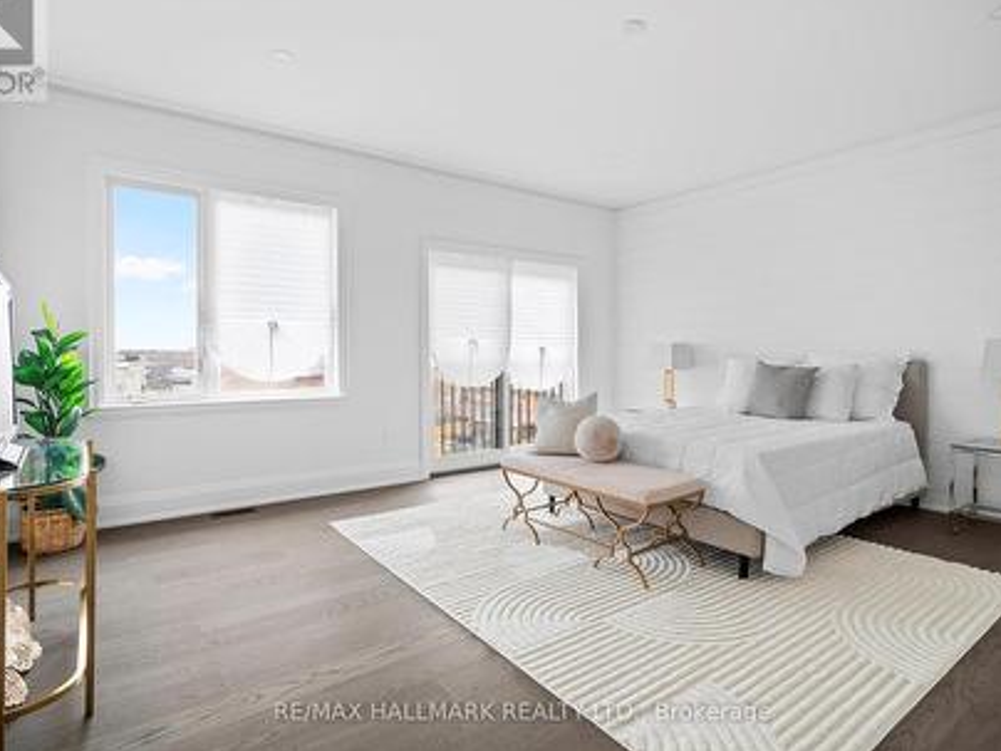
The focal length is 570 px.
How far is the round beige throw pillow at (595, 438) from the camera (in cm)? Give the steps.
Endpoints: (597, 414), (597, 462)
True span ≈ 28.8 cm
Span in the image = 462 − 414 = 48 px
Depth = focal length × true span ÷ span in the image = 570 × 28.8 ÷ 48 = 342.0 cm
